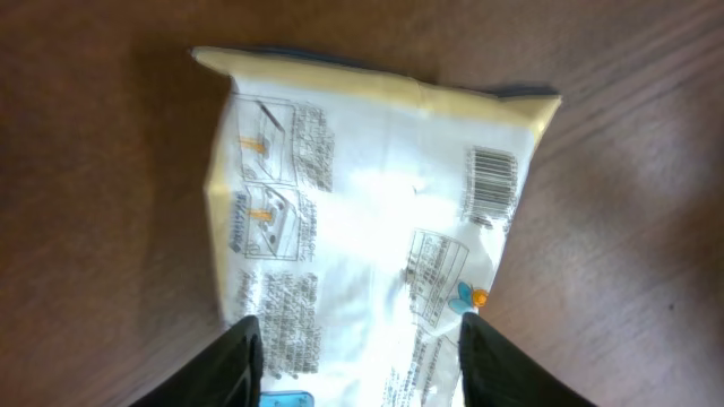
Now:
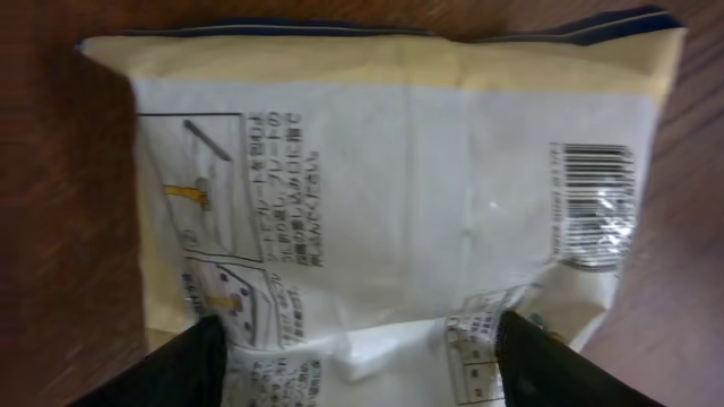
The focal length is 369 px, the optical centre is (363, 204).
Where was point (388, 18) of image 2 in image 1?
[377, 50]
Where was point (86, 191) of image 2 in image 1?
[171, 151]
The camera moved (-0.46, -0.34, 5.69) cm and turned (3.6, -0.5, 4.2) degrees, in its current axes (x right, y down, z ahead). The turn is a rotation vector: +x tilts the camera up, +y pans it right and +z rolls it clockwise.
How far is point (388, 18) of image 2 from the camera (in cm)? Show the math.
Same point in image 1: (377, 50)
Lens distortion: small
Without the rotation = (377, 50) rotated by (-3.6, 0.5, -4.2) degrees = (370, 76)
Disparity in y = 76 - 18 = 58 px
Pixels from centre = 76 - 204 = -128 px
Depth = (focal length × move down - pixels from centre × move ahead) / disparity = (369 × (-0.34) - (-128) × 5.69) / 58 = (-125.46 - (-728.32)) / 58 = 602.86 / 58 = 10.4 cm
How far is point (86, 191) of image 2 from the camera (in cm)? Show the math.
Same point in image 1: (171, 151)
Lens distortion: small
Without the rotation = (171, 151) rotated by (-3.6, 0.5, -4.2) degrees = (174, 189)
Disparity in x = 174 - 86 = 88 px
Pixels from centre = 174 - 363 = -189 px
Depth = (focal length × move right - pixels from centre × move ahead) / disparity = (369 × (-0.46) - (-189) × 5.69) / 88 = (-169.74 - (-1075.41)) / 88 = 905.67 / 88 = 10.3 cm
